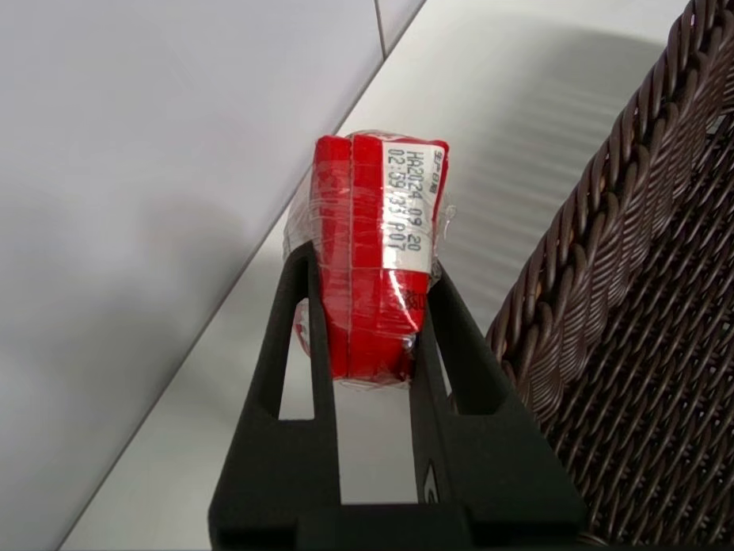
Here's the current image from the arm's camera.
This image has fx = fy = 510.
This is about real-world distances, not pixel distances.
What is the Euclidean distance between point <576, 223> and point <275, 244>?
17.8 cm
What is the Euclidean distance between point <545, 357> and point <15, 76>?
20.3 cm
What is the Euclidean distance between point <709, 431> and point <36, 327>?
28.4 cm
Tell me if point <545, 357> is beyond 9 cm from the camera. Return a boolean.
True
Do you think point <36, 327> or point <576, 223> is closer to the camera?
Point <576, 223>
